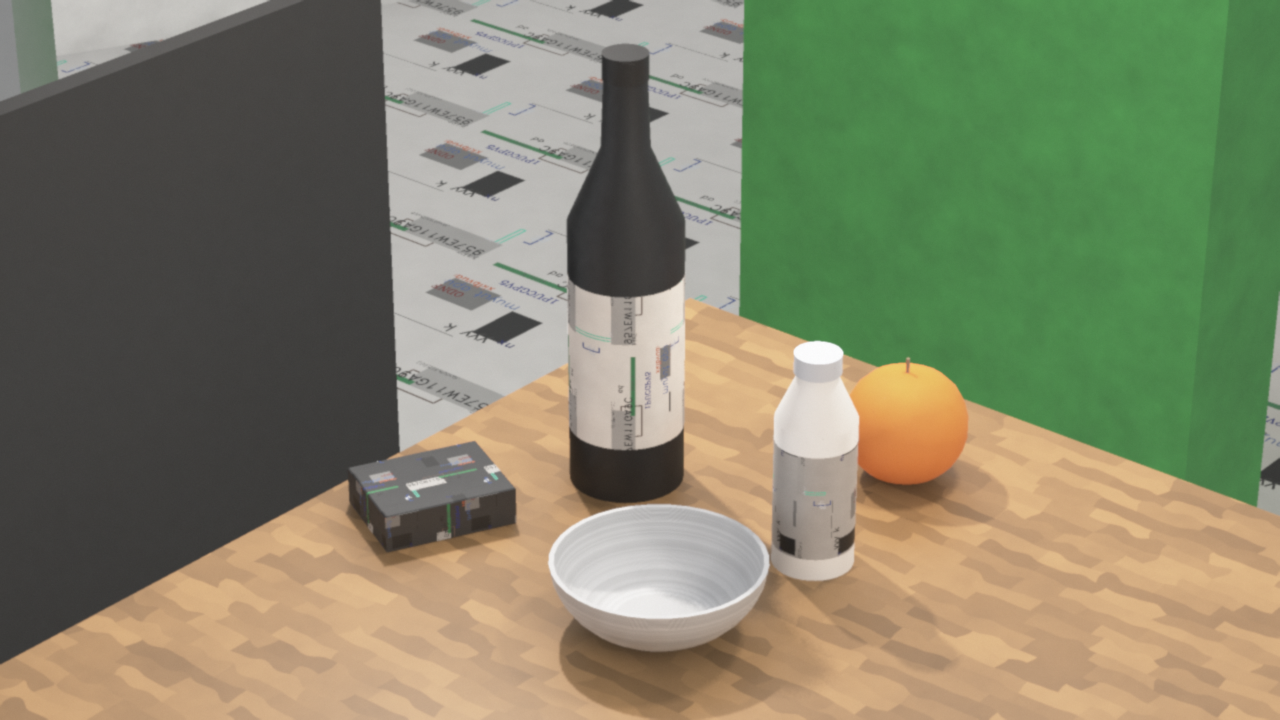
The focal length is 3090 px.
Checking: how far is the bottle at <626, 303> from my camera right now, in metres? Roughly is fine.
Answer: Approximately 2.0 m
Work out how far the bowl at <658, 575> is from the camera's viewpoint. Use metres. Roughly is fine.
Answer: Approximately 1.9 m
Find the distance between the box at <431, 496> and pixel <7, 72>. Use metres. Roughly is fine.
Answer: Approximately 1.2 m
